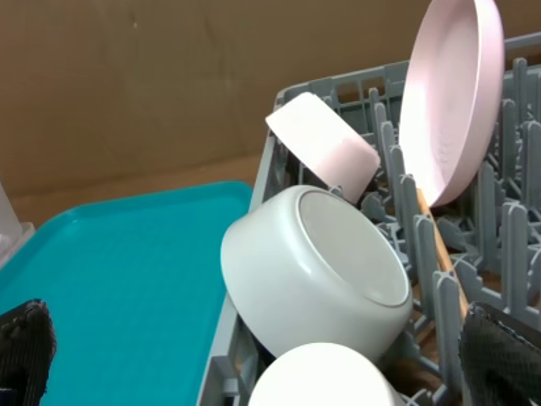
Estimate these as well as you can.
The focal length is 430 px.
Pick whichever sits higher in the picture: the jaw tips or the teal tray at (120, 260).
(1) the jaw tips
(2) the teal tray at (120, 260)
(2)
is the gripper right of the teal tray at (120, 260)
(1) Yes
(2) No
(1)
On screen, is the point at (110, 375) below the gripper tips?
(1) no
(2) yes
(2)
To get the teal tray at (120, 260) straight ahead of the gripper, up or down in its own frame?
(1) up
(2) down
(2)
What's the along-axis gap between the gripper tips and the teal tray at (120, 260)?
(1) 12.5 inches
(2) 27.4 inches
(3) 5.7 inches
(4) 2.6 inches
(1)
